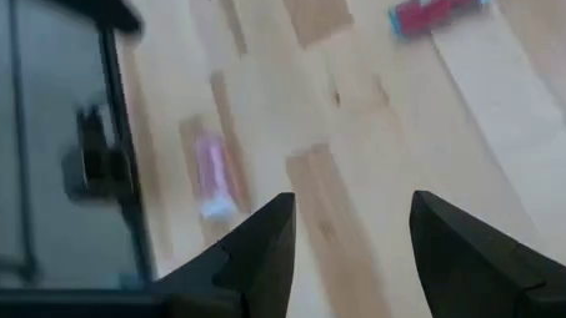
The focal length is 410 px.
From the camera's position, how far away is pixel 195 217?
339 millimetres

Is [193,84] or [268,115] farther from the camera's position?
[193,84]

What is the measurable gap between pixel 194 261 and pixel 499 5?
258 mm

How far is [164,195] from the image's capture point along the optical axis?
1.179 feet

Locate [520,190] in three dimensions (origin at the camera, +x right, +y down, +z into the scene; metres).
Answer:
(0.137, 0.018, 0.224)

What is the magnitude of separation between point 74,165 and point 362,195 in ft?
0.76

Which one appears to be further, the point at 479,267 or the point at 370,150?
the point at 370,150

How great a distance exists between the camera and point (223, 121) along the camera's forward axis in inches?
13.39

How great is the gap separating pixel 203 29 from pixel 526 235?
0.994 feet

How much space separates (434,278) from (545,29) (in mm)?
215

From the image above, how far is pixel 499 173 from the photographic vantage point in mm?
230

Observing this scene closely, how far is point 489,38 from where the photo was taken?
0.799ft

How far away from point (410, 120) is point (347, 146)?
0.05 meters

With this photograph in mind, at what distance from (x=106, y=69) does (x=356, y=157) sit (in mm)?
288

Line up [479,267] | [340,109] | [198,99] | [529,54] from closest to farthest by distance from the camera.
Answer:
[479,267], [529,54], [340,109], [198,99]

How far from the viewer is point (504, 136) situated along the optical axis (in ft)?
0.76

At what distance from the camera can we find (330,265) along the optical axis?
275mm

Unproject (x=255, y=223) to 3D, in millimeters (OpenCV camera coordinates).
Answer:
(-5, 13, 86)

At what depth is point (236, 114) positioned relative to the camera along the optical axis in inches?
13.18

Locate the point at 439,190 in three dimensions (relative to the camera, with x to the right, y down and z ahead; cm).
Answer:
(9.8, 1.9, 24.7)

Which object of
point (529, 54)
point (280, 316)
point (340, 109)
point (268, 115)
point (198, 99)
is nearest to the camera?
point (280, 316)

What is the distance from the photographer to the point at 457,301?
76 millimetres

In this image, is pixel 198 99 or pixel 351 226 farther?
pixel 198 99
